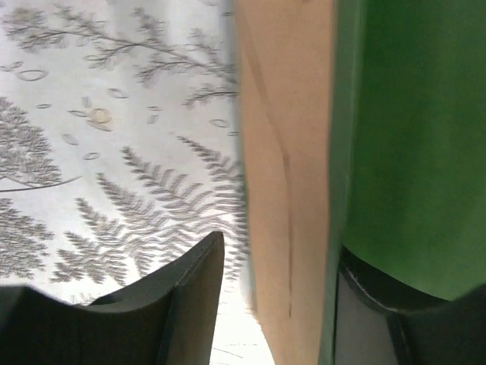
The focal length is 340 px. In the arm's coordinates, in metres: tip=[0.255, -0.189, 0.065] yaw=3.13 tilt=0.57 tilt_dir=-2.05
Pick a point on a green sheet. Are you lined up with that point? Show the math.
Green sheet: pixel (448, 168)
Where the gripper would land: (247, 193)
Gap right in the picture ≈ 0.115 m
Gap up in the picture ≈ 0.013 m
Picture right, in the arm's axes = (cos(yaw), sin(yaw)) = (cos(3.13), sin(3.13)) = (-1.000, 0.012)
Picture up, in the arm's axes = (-sin(yaw), cos(yaw)) = (-0.012, -1.000)
Move = gap right × picture right + gap up × picture up = 0.115 × (-1.000, 0.012) + 0.013 × (-0.012, -1.000) = (-0.115, -0.012) m
Goal = tip + move = (0.255, -0.189) + (-0.115, -0.012) = (0.140, -0.201) m
Length of the move = √((-0.115)² + (-0.012)²) = 0.116 m
Lined up (within 0.02 m)? 0.116 ≥ 0.02, so no
